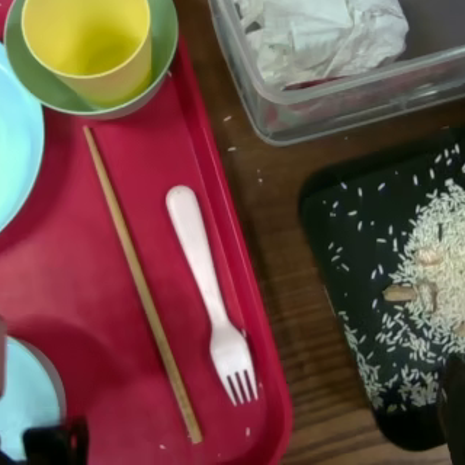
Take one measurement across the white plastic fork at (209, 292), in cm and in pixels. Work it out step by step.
Real size ~ 15.7 cm
Endpoints: (175, 188), (246, 402)
Apparent size = sqrt((246 - 175)**2 + (402 - 188)**2) = 225 px
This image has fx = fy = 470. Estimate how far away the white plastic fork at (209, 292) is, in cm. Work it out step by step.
Distance = focal length * real size / apparent size = 470 * 15.7 / 225 = 32.8 cm
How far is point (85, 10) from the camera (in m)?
0.30
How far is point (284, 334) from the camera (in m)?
0.33
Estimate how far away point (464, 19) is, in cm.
36.4
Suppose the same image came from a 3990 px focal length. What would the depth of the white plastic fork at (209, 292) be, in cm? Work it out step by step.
Distance = focal length * real size / apparent size = 3990 * 15.7 / 225 = 278.4 cm
